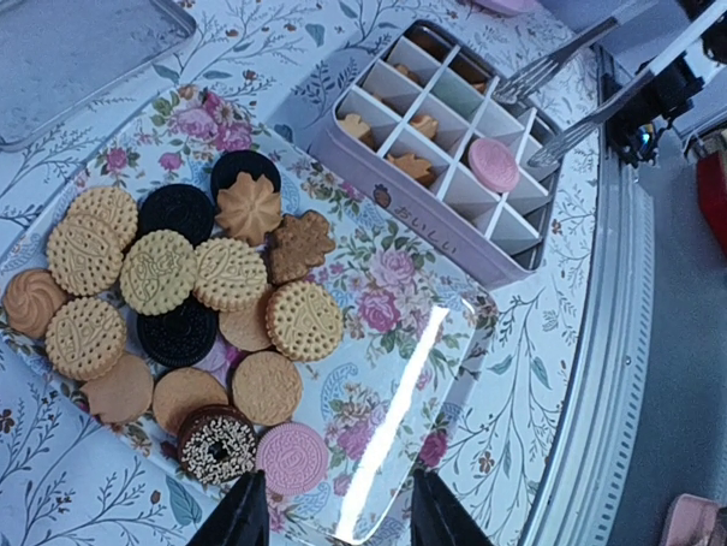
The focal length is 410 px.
The flowered tray at <383, 397>, when compared with the metal tray at <36, 59> in the photo, sits on the right.
Moving the pink cookie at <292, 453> over to the metal tray at <36, 59> requires a horizontal shift in the frame to the left.
